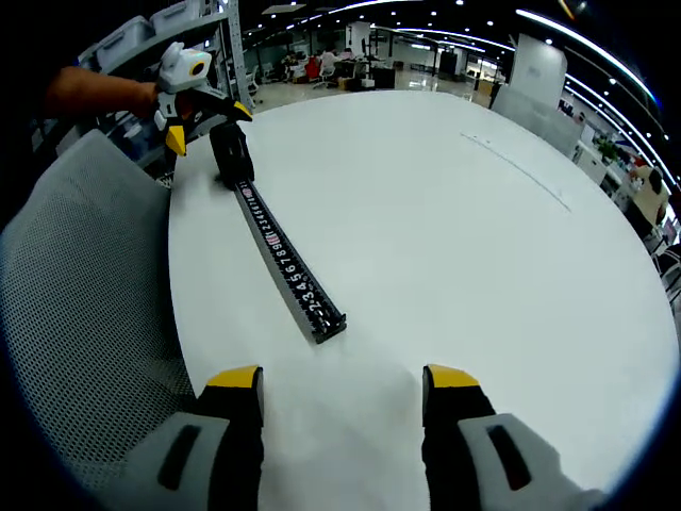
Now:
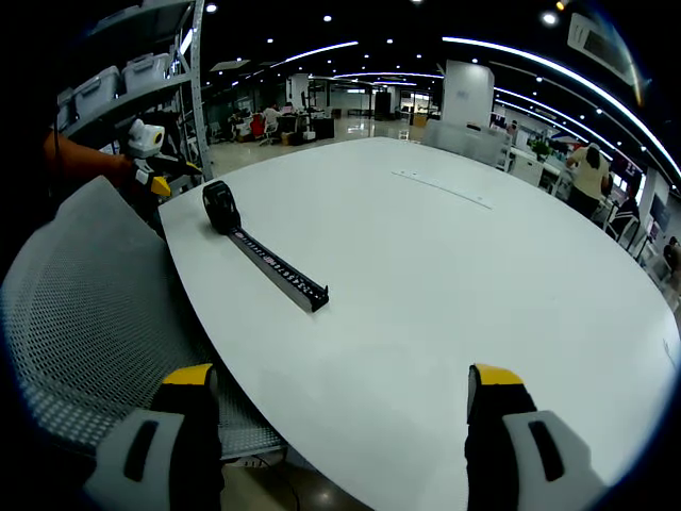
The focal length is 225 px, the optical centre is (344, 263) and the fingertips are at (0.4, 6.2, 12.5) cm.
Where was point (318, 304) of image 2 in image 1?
[326, 333]
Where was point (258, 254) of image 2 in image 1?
[260, 228]
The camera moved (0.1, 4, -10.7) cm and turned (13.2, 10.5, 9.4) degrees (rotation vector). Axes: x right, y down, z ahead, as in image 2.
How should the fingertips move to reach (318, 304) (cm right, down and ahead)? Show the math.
In image 1: (326, 333)
Lens distortion: small
With the camera's turn undone = (326, 333) rotated by (-13.2, -10.5, -9.4) degrees = (297, 405)
Disparity in y = 405 - 304 = 101 px
Pixels from centre = 405 - 263 = 142 px
Depth = (focal length * move down - pixels from centre * move ahead) / disparity = (225 * 4 - 142 * (-10.7)) / 101 = (900 - (-1519.4)) / 101 = 2419.4 / 101 = 24.0 cm
Right of the camera = (x - centre x) * depth / focal length = (318 - 344) * 24.0 / 225 = -2.8 cm
Down from the camera = (y - centre y) * depth / focal length = (304 - 263) * 24.0 / 225 = 4.4 cm
Offset = (right, down, depth) - fingertips = (-2.8, 4.4, 24.0) - (0.4, 6.2, 12.5) = (-3.2, -1.8, 11.5) cm
If I closed now, would that point be between the fingertips? no
